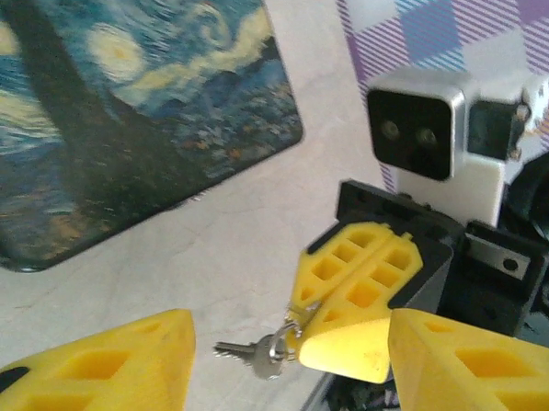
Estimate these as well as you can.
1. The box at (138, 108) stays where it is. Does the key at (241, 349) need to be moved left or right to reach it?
left
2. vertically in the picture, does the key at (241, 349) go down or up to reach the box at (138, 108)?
up
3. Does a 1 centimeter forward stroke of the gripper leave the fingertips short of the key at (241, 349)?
yes
